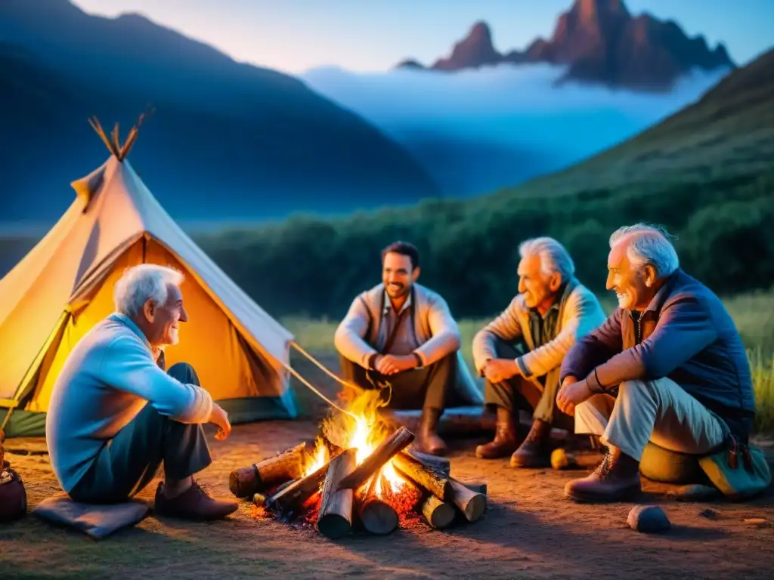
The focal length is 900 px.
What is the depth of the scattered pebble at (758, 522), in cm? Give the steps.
Edges: (743, 521), (769, 522)
True size ≈ 10.9 cm
Apparent size = √((769 - 743)² + (522 - 521)²) = 26 px
Distance from the camera = focal length · true size / apparent size = 900 · 10.9 / 26 = 377.3 cm
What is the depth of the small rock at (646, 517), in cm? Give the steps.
Edges: (626, 520), (669, 520)
True size ≈ 17.4 cm
Apparent size = 669 - 626 = 43 px
Distance from the camera = focal length · true size / apparent size = 900 · 17.4 / 43 = 364.2 cm
